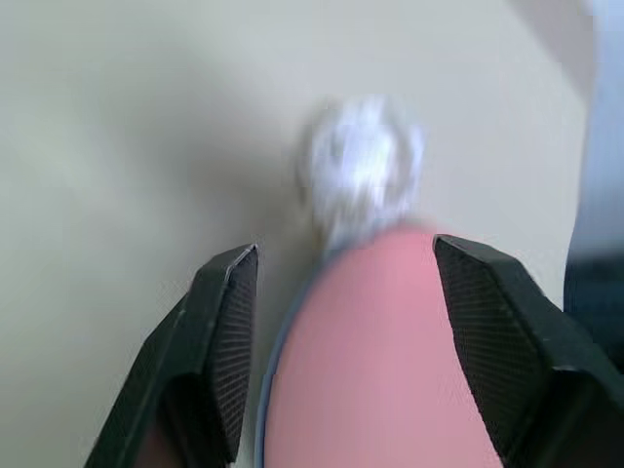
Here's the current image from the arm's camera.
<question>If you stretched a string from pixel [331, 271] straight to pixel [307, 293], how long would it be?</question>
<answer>18 mm.</answer>
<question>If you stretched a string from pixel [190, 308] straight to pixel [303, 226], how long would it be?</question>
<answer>131 mm.</answer>
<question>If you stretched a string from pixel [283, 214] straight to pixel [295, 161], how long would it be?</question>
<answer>33 mm.</answer>
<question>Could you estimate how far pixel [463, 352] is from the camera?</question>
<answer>85 mm.</answer>
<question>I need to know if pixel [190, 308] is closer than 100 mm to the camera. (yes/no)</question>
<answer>Yes.</answer>
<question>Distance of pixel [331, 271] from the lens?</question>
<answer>179 mm.</answer>
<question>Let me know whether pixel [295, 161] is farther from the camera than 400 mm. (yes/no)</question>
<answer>No.</answer>
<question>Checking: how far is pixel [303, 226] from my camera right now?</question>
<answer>196 mm.</answer>
